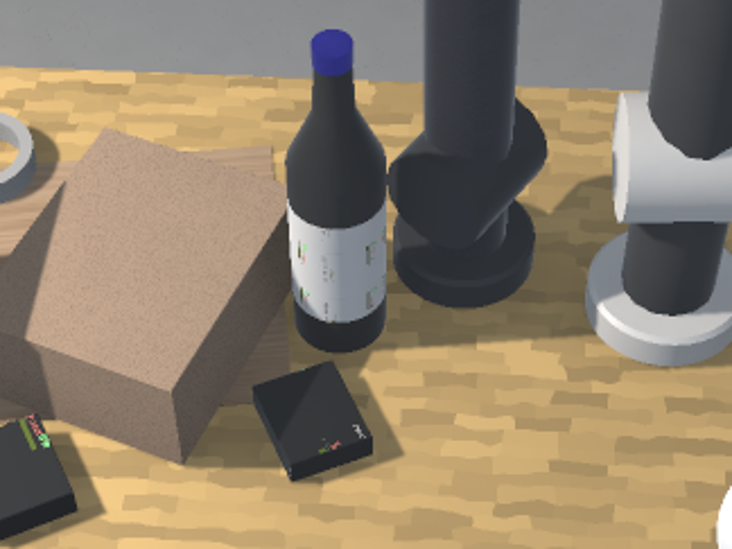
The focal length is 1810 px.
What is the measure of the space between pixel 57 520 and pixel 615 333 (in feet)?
1.54

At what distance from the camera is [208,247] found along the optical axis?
1.43 m

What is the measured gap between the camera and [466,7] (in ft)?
4.27

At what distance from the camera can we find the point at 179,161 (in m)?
1.49

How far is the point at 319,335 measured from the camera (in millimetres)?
1470

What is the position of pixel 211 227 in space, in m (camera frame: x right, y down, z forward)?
(-0.123, -0.038, 1.441)

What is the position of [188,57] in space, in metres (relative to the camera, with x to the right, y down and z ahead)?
(-0.260, -0.316, 2.661)

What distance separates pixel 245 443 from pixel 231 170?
0.23 m

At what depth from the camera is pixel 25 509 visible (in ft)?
4.43

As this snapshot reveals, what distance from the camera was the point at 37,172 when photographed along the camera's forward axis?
63.71 inches

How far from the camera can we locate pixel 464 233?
1.44m

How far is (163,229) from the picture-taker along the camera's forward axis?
144.0 centimetres

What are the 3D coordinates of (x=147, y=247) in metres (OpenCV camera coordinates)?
(-0.172, -0.021, 1.428)

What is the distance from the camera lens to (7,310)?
138.6cm
